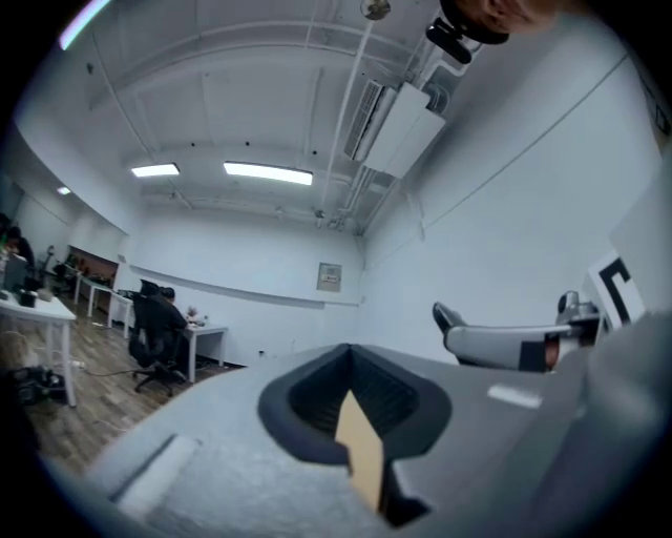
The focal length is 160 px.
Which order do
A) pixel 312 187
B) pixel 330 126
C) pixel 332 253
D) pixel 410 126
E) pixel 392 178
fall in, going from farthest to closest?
pixel 332 253, pixel 312 187, pixel 392 178, pixel 330 126, pixel 410 126

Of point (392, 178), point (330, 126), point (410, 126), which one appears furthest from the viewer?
point (392, 178)

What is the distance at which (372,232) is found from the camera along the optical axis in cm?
300.4

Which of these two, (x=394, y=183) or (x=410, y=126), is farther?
(x=394, y=183)

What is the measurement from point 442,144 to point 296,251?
2.809 m

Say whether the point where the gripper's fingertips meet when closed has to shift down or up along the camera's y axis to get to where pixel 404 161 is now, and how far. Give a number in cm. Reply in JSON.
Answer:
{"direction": "up", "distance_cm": 120.0}

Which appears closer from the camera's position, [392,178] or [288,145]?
[288,145]

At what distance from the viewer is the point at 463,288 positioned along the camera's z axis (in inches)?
40.19

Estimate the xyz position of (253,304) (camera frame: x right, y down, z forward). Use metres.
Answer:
(-1.604, 0.691, 2.663)

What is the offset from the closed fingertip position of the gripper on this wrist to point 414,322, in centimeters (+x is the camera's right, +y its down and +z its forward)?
(75.3, 52.4, 140.9)

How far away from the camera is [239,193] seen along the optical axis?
105.52 inches

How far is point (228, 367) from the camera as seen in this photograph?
88.18 inches

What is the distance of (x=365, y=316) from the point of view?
8.944 ft

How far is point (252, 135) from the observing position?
1677mm

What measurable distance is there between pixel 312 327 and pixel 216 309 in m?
1.845

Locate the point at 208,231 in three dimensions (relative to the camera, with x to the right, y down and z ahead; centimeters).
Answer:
(-274.5, -72.5, 269.3)

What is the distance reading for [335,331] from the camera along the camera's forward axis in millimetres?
2827

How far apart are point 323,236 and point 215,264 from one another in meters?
2.231

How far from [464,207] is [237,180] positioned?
11.043ft

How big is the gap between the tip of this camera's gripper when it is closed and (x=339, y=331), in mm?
2966

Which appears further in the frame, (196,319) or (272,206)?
(272,206)

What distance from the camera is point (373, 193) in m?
2.500

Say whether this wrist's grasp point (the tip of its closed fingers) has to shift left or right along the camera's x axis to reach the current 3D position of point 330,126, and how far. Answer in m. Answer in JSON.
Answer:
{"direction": "left", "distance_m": 0.145}

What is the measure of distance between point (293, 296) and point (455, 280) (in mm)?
2495

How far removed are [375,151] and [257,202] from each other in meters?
2.346

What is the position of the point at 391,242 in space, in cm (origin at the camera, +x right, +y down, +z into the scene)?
(73.1, -35.7, 224.3)

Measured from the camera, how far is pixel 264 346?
252.7 cm
